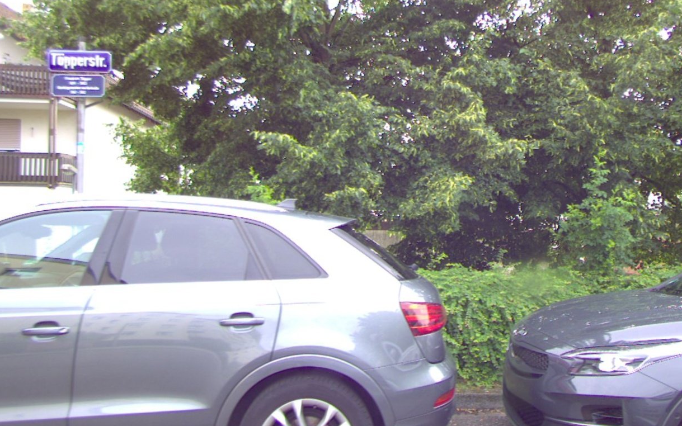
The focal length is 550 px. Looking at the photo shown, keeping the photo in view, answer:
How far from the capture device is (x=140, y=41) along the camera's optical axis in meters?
5.23

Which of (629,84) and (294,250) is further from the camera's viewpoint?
(629,84)

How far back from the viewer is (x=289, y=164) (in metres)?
5.85

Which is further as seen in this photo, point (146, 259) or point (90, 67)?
point (90, 67)

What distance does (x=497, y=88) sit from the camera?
23.2ft

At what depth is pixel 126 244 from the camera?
9.76ft

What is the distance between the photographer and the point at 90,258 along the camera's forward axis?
9.27 feet

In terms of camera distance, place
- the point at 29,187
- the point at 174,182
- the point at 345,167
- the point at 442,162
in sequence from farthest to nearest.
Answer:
the point at 29,187 → the point at 174,182 → the point at 442,162 → the point at 345,167

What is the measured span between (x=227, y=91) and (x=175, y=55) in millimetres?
3261

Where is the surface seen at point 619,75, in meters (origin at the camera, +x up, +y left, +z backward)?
(1.48, -3.11, -5.89)

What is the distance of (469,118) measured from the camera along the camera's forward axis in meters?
6.08

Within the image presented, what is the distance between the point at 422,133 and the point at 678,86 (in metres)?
3.72

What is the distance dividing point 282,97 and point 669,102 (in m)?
5.09

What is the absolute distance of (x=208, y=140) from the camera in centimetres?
1042

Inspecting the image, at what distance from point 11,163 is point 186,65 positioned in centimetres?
1587

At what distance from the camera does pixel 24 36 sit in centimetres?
790

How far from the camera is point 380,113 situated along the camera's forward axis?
7.06 m

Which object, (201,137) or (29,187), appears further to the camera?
(29,187)

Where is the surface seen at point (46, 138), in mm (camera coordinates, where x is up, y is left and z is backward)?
(2360, 9574, -18840)

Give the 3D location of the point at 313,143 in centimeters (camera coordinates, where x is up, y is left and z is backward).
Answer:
(75, 30, -622)

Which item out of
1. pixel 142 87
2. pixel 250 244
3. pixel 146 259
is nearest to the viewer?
pixel 250 244

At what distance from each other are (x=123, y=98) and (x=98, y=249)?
624 cm

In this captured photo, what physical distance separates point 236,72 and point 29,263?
2.65 meters
